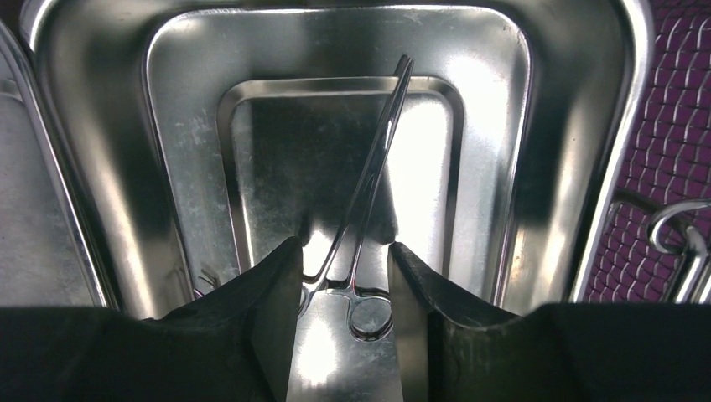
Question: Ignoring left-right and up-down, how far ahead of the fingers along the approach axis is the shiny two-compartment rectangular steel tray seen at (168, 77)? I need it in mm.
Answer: 40 mm.

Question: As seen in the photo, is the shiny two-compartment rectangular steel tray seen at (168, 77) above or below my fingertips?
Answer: Above.

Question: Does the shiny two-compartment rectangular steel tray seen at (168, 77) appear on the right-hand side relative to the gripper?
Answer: No.

